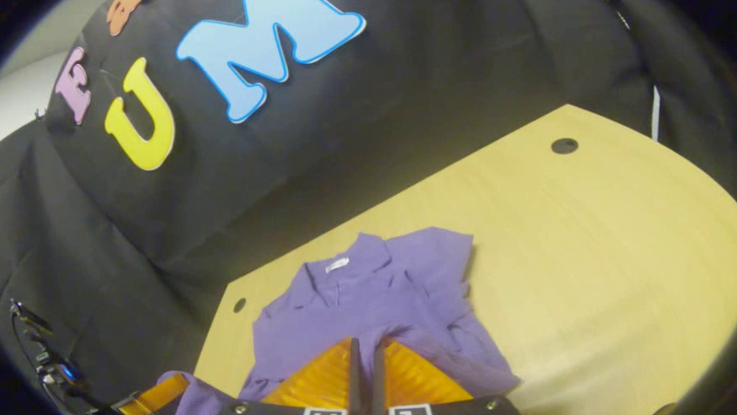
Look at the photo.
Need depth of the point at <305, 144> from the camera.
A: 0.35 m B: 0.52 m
B
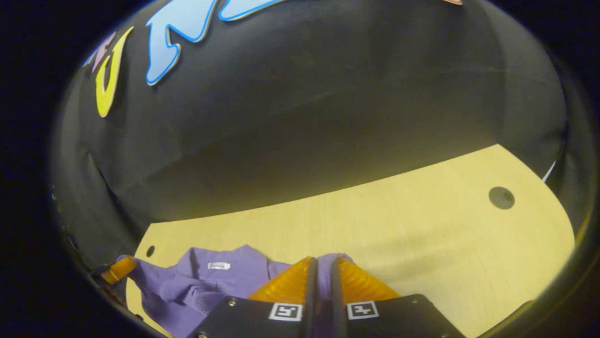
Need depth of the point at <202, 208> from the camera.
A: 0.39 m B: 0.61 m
A
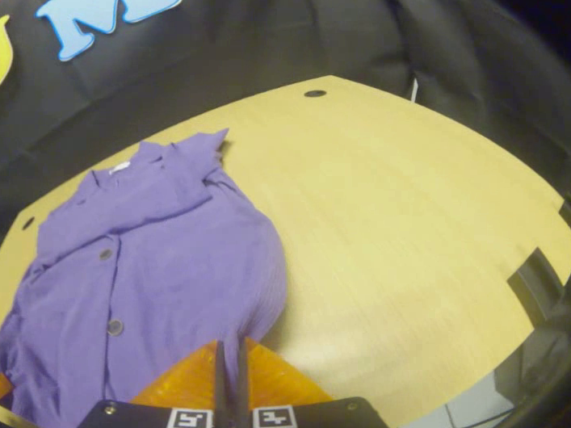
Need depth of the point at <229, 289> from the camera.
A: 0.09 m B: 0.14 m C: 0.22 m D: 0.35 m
C
